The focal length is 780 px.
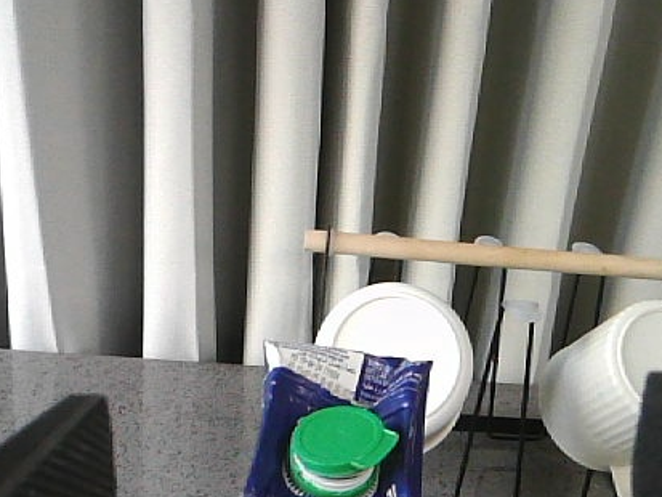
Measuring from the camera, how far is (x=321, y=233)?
18.89 inches

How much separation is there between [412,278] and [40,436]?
0.523 metres

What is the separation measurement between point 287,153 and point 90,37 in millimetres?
168

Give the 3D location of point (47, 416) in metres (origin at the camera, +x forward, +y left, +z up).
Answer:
(0.095, 0.033, -0.019)

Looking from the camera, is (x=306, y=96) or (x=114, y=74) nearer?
(x=306, y=96)

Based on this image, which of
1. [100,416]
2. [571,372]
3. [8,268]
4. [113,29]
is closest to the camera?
[100,416]

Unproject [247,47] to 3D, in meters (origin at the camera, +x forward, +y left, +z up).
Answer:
(0.599, 0.062, 0.152)

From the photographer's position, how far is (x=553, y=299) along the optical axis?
2.057 ft

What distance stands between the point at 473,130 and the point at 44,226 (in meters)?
0.334

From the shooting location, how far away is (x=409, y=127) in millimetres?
595

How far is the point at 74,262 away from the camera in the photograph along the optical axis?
647 millimetres

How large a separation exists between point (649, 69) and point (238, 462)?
42.2 centimetres

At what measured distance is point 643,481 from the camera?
0.317 feet

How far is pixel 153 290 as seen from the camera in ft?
2.128

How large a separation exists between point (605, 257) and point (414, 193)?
0.173m

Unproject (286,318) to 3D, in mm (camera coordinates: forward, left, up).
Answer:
(647, 36, -57)

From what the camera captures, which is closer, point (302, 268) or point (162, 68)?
point (162, 68)

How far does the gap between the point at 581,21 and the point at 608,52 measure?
0.130 ft

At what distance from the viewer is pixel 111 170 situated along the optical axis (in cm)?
63.9

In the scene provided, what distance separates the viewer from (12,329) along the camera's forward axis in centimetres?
67.3

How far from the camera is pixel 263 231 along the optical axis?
24.29 inches

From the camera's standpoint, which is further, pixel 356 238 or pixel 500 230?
pixel 500 230

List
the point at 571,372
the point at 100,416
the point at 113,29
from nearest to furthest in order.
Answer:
1. the point at 100,416
2. the point at 571,372
3. the point at 113,29
